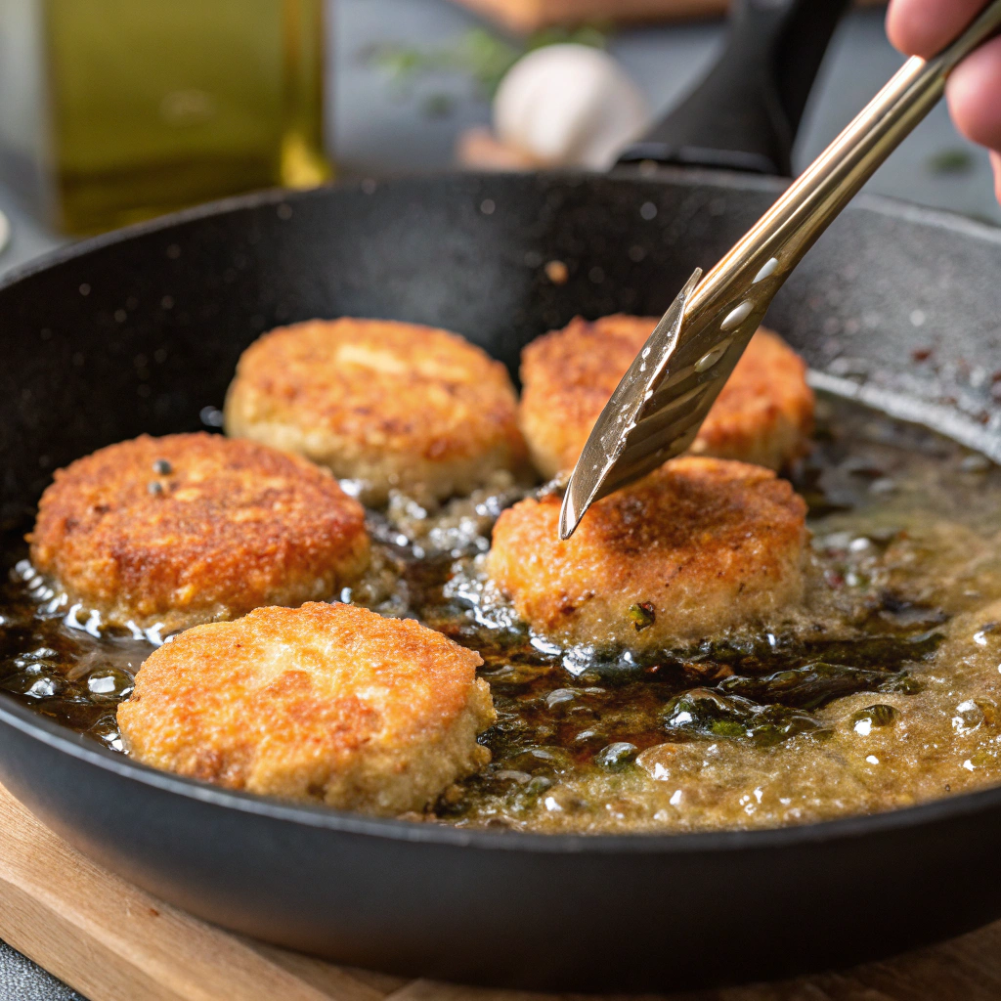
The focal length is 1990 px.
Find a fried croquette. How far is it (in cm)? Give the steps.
Pixel: (314, 707)
Opposite edges: (121, 704), (494, 716)
Apparent size = √((494 - 121)² + (716 - 704)²) = 373 px
Physical size ≈ 7.5 cm
Distance from the camera = focal length · physical size / apparent size = 1990 · 7.5 / 373 = 40.0 cm
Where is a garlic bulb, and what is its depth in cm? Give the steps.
Pixel: (568, 107)
Opposite edges: (494, 100), (645, 114)
Apparent size = √((645 - 494)² + (114 - 100)²) = 152 px
Physical size ≈ 5.0 cm
Distance from the camera = focal length · physical size / apparent size = 1990 · 5.0 / 152 = 65.5 cm
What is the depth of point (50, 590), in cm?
44.2
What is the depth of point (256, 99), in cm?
62.0
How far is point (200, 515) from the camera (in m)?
0.44
